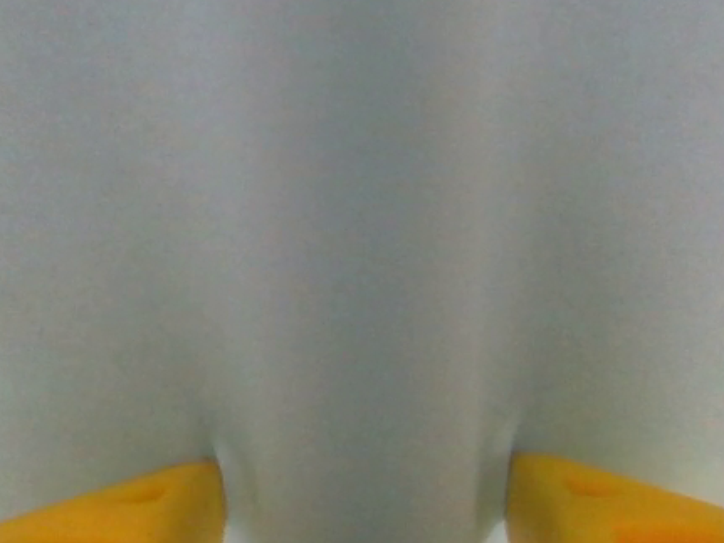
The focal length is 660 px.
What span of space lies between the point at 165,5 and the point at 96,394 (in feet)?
0.164

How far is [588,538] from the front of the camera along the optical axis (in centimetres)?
6.7

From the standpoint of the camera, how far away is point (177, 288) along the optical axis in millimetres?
79

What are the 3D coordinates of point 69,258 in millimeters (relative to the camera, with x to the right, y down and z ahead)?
(-35, -2, 77)

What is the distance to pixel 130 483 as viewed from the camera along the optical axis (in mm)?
82

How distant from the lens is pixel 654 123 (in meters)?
0.071

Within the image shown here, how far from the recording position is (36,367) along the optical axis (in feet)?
0.275

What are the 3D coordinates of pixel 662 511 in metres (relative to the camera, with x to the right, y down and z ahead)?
(0.033, 0.026, 0.073)

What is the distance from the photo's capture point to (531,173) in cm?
7.4

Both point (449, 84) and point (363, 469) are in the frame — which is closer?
point (449, 84)

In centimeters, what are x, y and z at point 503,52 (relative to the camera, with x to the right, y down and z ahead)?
(1.5, -2.3, 6.8)

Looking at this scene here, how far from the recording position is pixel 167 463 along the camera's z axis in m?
0.091

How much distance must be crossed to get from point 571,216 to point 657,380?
2.7 centimetres

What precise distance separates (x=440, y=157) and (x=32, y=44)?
4.5 centimetres

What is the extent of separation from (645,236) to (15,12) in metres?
0.073

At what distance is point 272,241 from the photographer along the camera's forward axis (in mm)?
77

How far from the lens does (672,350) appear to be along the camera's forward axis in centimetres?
8.4

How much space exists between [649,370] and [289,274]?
0.157ft

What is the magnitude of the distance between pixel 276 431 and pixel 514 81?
0.175 ft

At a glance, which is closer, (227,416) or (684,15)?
(684,15)

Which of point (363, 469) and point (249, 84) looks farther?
point (363, 469)
